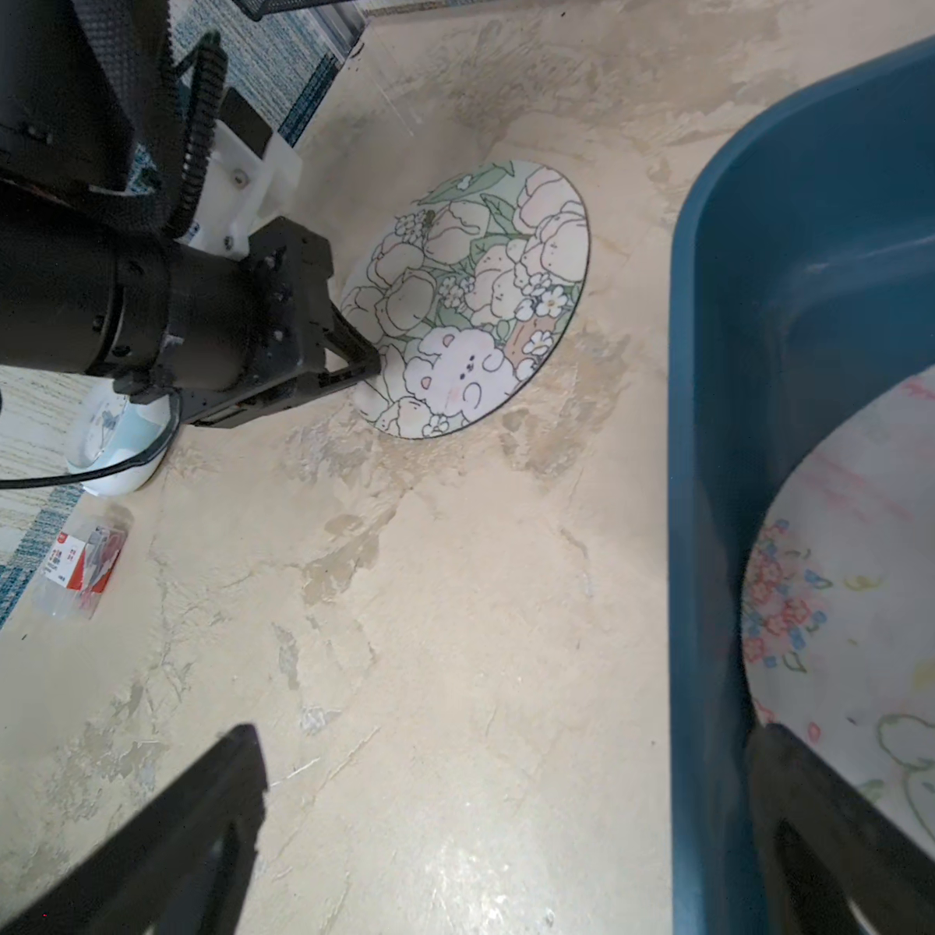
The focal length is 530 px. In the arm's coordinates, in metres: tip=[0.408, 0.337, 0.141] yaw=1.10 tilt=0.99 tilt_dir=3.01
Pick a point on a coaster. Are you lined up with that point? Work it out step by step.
Coaster: at (461, 294)
Where the gripper would land if lowered vertically: (662, 749)
Gap right in the picture ~ -0.092 m
Gap up in the picture ~ 0.231 m
Picture right, in the arm's axes = (cos(yaw), sin(yaw)) = (cos(1.10), sin(1.10)) = (0.454, 0.891)
Picture up, in the arm's axes = (-sin(yaw), cos(yaw)) = (-0.891, 0.454)
Move = gap right * picture right + gap up * picture up = -0.092 * (0.454, 0.891) + 0.231 * (-0.891, 0.454) = (-0.248, 0.023) m
Target = tip + move = (0.408, 0.337) + (-0.248, 0.023) = (0.160, 0.360) m
Length of the move = sqrt((-0.248)**2 + 0.023**2) = 0.249 m
Lined up (within 0.02 m)? 0.249 >= 0.02, so no
